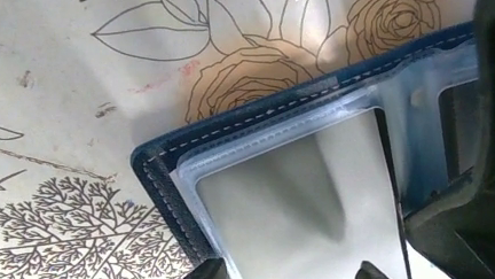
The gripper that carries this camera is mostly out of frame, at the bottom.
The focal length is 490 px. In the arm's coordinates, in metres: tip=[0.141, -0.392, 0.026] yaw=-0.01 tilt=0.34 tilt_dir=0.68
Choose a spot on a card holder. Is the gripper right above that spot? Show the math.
Card holder: at (276, 172)
Spot straight below the gripper: (280, 251)
Error right in the image: about -0.001 m
Error up in the image: about 0.029 m
Image right, in the arm's axes = (cos(yaw), sin(yaw)) = (cos(-0.01), sin(-0.01)) = (1.000, -0.010)
Image up, in the arm's axes = (-sin(yaw), cos(yaw)) = (0.010, 1.000)
Move = error right * image right + error up * image up = -0.001 * (1.000, -0.010) + 0.029 * (0.010, 1.000) = (-0.001, 0.029) m
Target = tip + move = (0.141, -0.392) + (-0.001, 0.029) = (0.140, -0.363) m
Distance to move = sqrt((-0.001)^2 + 0.029^2) = 0.029 m
Lined up (within 0.02 m)? 0.029 >= 0.02, so no
